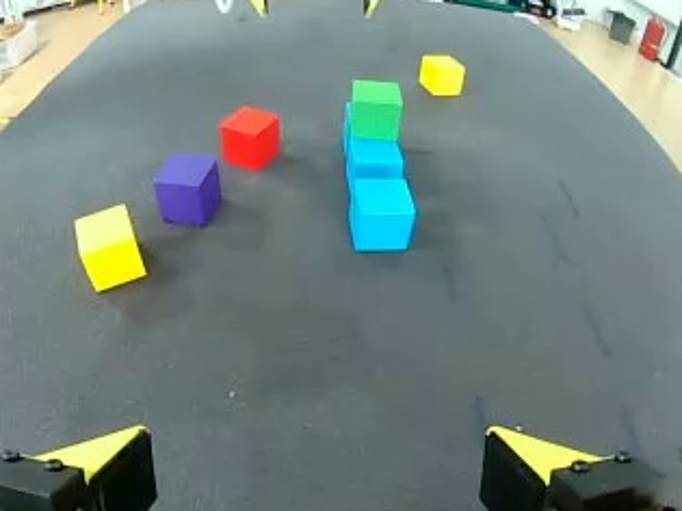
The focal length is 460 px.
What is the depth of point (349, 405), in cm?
19.4
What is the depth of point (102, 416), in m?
0.18
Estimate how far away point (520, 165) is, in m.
0.33
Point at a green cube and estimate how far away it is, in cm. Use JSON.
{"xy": [375, 118], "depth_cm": 27.0}
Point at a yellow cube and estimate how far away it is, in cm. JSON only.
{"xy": [107, 241], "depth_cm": 21.0}
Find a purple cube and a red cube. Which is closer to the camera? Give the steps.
Purple cube: at (187, 180), depth ≈ 24.4 cm
Red cube: at (250, 133), depth ≈ 28.2 cm
Compare the depths: 24.4 < 28.2
Closer: purple cube
